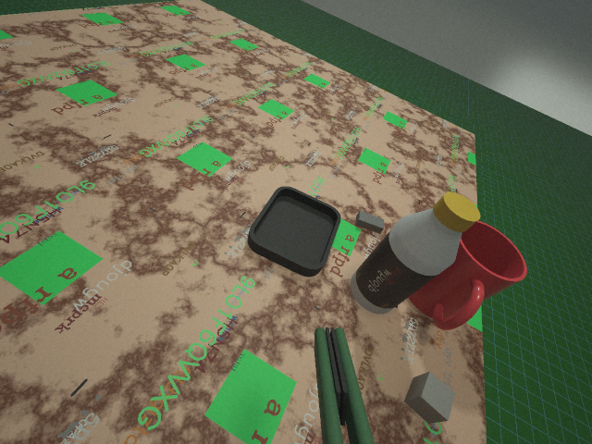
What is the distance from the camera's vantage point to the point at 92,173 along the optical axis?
0.310 meters

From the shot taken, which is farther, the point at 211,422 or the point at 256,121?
the point at 256,121

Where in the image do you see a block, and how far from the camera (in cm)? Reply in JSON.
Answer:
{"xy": [369, 222], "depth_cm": 36.6}

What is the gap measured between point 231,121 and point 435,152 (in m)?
0.422

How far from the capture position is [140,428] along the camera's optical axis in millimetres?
187

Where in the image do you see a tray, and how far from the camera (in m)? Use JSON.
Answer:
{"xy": [295, 231], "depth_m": 0.332}

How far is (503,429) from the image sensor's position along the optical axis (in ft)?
2.875

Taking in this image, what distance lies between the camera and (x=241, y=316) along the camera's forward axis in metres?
0.253

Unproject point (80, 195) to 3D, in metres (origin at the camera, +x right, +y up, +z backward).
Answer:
(-0.226, 0.028, -0.288)

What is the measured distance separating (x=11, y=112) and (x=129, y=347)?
1.113 ft

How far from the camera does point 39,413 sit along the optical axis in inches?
7.04

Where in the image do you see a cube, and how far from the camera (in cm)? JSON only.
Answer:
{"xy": [430, 398], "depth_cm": 22.7}

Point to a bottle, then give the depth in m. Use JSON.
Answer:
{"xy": [413, 253], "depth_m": 0.223}

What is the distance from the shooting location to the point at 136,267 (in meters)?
0.256

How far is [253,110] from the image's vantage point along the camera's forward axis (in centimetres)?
49.1

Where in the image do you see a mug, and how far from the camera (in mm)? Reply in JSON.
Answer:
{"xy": [471, 276], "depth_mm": 253}

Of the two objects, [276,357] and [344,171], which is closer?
[276,357]

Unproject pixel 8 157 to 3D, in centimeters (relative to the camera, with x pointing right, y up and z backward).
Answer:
(-30.7, 6.9, -29.4)

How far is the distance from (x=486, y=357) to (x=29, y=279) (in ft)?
4.306

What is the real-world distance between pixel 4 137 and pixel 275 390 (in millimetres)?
398

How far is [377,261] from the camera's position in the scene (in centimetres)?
25.9

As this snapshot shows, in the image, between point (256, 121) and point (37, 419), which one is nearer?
point (37, 419)
